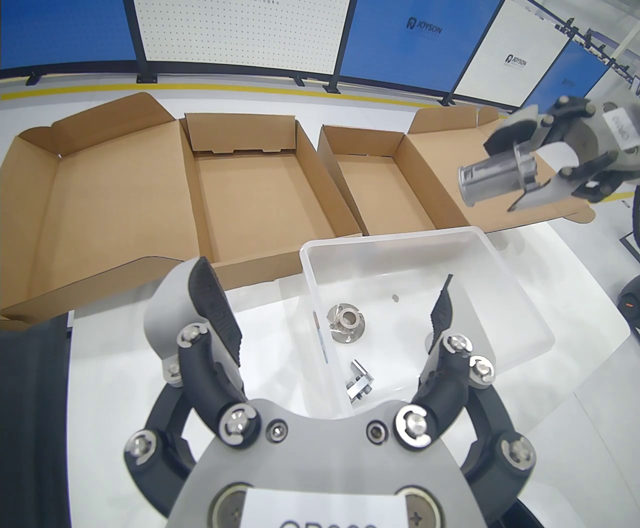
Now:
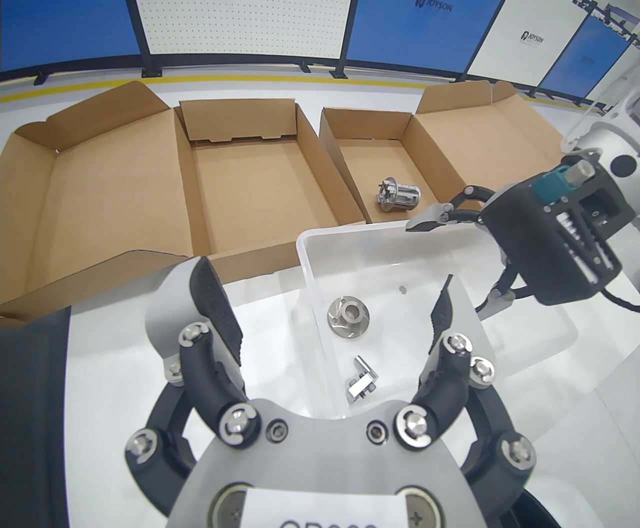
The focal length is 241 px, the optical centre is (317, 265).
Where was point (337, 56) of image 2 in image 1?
[330, 71]
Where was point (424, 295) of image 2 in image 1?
[415, 302]
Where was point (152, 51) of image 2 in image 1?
[148, 57]
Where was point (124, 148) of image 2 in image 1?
[130, 156]
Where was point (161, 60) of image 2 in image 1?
[157, 66]
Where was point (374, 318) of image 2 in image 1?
[369, 324]
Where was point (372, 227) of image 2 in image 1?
[369, 239]
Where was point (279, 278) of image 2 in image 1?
[279, 286]
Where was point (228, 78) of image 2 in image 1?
[223, 88]
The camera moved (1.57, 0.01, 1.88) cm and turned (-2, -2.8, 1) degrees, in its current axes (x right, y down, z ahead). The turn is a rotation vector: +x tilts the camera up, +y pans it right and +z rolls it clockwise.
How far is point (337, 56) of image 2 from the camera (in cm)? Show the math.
Match in image 1: (330, 71)
Lens distortion: too large to triangulate
Estimated depth ≈ 178.2 cm
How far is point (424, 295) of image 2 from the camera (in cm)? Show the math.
Match in image 1: (415, 302)
Lens distortion: small
Without the rotation = (415, 302) rotated by (2, 2.8, -1) degrees = (429, 292)
Parallax in x = 429 − 424 = 5 px, too small to triangulate
Estimated depth ≈ 36.1 cm
